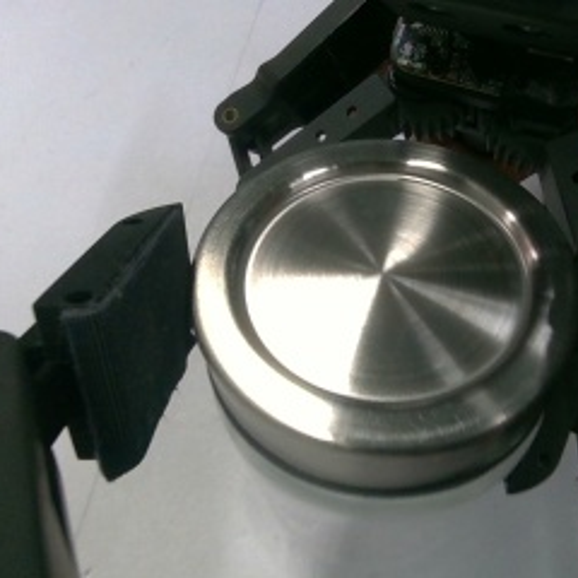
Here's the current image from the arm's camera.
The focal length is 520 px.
How far back from the lens is the round brushed-steel tin at (386,287)?
[A] 14.0cm
[B] 19.8cm
[C] 9.9cm
[D] 7.0cm
[C] 9.9cm
Do you know how wide the round brushed-steel tin at (386,287) is?
[A] 46.7cm
[B] 7.0cm
[C] 13.1cm
[D] 24.8cm
[B] 7.0cm
